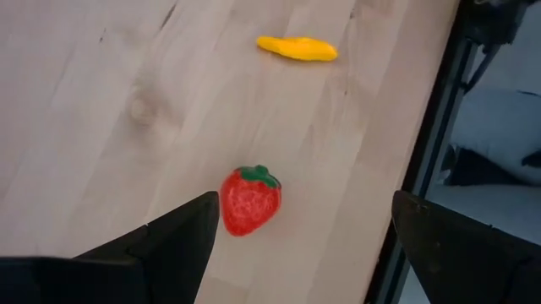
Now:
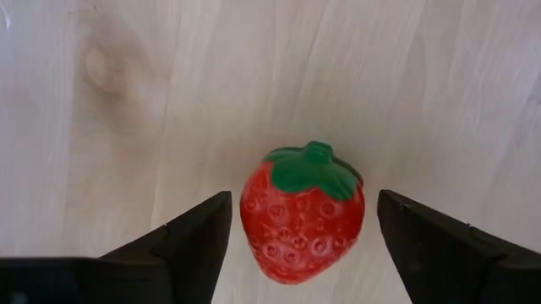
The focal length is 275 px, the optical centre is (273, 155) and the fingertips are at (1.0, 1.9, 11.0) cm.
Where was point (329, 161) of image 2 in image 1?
[267, 174]
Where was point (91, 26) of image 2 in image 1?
[140, 87]
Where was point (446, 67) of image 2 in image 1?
[322, 137]
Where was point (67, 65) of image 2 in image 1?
[118, 105]
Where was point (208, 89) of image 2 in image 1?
[204, 129]
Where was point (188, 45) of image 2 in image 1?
[198, 105]
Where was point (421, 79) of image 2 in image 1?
[311, 140]
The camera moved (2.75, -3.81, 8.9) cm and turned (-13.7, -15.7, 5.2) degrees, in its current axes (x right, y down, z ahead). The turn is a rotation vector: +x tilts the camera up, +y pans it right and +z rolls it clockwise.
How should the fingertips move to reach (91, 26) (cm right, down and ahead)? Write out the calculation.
In image 1: (140, 87)
Lens distortion: small
With the camera's turn undone = (140, 87) rotated by (13.7, 15.7, -5.2) degrees = (209, 31)
Parallax in x = 209 − 91 = 118 px
Pixels from centre = 209 − 273 = -64 px
Depth = (focal length × move right − pixels from centre × move ahead) ÷ parallax = (275 × 2.75 − (-64) × 8.9) ÷ 118 = (756.25 − (-569.6)) ÷ 118 = 1325.85 ÷ 118 = 11.2 cm
Right of the camera ≈ -7.5 cm
Down from the camera ≈ -5.4 cm
Offset = (right, down, depth) − fingertips = (-7.5, -5.4, 11.2) − (1.0, 1.9, 11.0) = (-8.5, -7.3, 0.2) cm
Is that point where the fingertips would close? no
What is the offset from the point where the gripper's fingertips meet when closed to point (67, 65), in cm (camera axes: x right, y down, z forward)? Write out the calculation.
In image 1: (118, 105)
Lens distortion: small
With the camera's turn undone = (118, 105) rotated by (13.7, 15.7, -5.2) degrees = (193, 53)
Parallax in x = 193 − 67 = 126 px
Pixels from centre = 193 − 273 = -80 px
Depth = (focal length × move right − pixels from centre × move ahead) ÷ parallax = (275 × 2.75 − (-80) × 8.9) ÷ 126 = (756.25 − (-712)) ÷ 126 = 1468.25 ÷ 126 = 11.7 cm
Right of the camera ≈ -8.9 cm
Down from the camera ≈ -3.9 cm
Offset = (right, down, depth) − fingertips = (-8.9, -3.9, 11.7) − (1.0, 1.9, 11.0) = (-9.9, -5.8, 0.7) cm
Is that point where the fingertips would close? no
